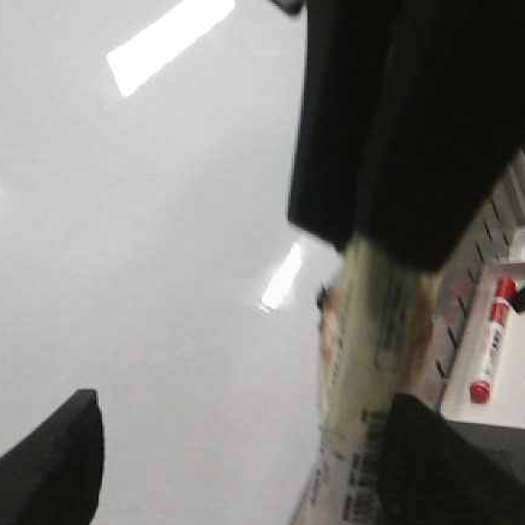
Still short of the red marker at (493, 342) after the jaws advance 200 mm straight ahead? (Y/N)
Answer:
Y
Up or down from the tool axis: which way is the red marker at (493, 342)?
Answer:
down
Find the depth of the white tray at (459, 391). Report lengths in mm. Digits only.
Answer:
470
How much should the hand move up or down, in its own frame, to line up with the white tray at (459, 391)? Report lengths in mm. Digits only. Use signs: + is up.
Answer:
-186
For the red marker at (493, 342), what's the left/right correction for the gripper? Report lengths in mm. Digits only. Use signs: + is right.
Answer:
216
